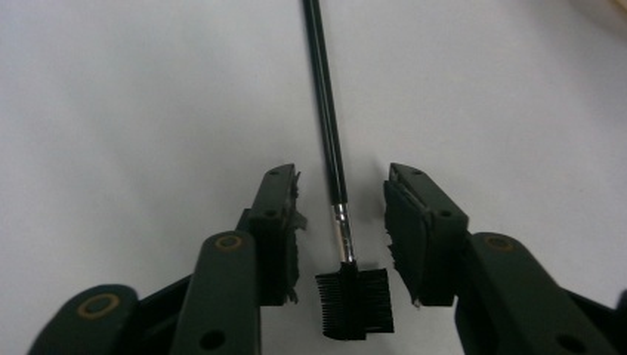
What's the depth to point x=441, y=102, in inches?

4.5in

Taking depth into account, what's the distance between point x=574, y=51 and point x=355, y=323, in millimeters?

124mm

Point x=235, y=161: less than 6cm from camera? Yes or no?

no

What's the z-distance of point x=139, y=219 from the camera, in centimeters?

11.8cm

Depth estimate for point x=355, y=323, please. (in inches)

4.5in

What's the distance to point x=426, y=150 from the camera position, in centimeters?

11.5cm

